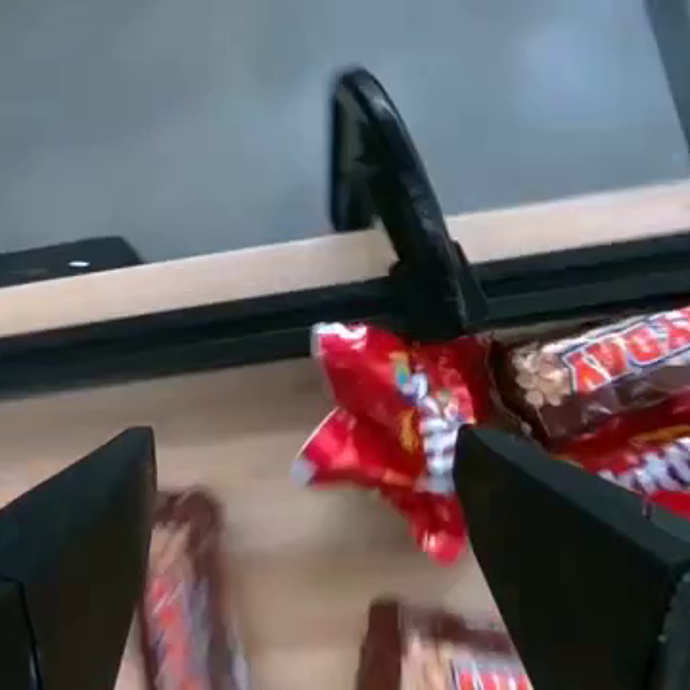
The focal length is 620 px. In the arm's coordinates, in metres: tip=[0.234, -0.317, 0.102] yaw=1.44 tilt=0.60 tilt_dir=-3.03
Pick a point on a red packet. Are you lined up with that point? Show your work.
Red packet: at (397, 432)
Spot straight below the gripper: (334, 464)
Gap right in the picture ≈ 0.019 m
Gap up in the picture ≈ 0.010 m
Picture right, in the arm's axes = (cos(yaw), sin(yaw)) = (cos(1.44), sin(1.44)) = (0.130, 0.991)
Picture up, in the arm's axes = (-sin(yaw), cos(yaw)) = (-0.991, 0.130)
Move = gap right × picture right + gap up × picture up = 0.019 × (0.130, 0.991) + 0.010 × (-0.991, 0.130) = (-0.007, 0.020) m
Goal = tip + move = (0.234, -0.317) + (-0.007, 0.020) = (0.227, -0.297) m
Distance to move = √((-0.007)² + 0.020²) = 0.021 m
Lined up (within 0.02 m)? 0.021 ≥ 0.02, so no
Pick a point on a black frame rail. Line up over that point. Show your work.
Black frame rail: at (14, 365)
Spot straight below the gripper: (334, 464)
Gap right in the picture ≈ -0.116 m
Gap up in the picture ≈ 0.036 m
Picture right, in the arm's axes = (cos(yaw), sin(yaw)) = (cos(1.44), sin(1.44)) = (0.130, 0.991)
Picture up, in the arm's axes = (-sin(yaw), cos(yaw)) = (-0.991, 0.130)
Move = gap right × picture right + gap up × picture up = -0.116 × (0.130, 0.991) + 0.036 × (-0.991, 0.130) = (-0.051, -0.110) m
Goal = tip + move = (0.234, -0.317) + (-0.051, -0.110) = (0.183, -0.427) m
Distance to move = √((-0.051)² + (-0.110)²) = 0.121 m
Lined up before the move (within 0.02 m)? 0.121 ≥ 0.02, so no
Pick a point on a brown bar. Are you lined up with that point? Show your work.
Brown bar: at (646, 355)
Spot straight below the gripper: (334, 464)
Gap right in the picture ≈ 0.095 m
Gap up in the picture ≈ 0.033 m
Picture right, in the arm's axes = (cos(yaw), sin(yaw)) = (cos(1.44), sin(1.44)) = (0.130, 0.991)
Picture up, in the arm's axes = (-sin(yaw), cos(yaw)) = (-0.991, 0.130)
Move = gap right × picture right + gap up × picture up = 0.095 × (0.130, 0.991) + 0.033 × (-0.991, 0.130) = (-0.020, 0.098) m
Goal = tip + move = (0.234, -0.317) + (-0.020, 0.098) = (0.214, -0.219) m
Distance to move = √((-0.020)² + 0.098²) = 0.100 m
Lined up (within 0.02 m)? 0.100 ≥ 0.02, so no
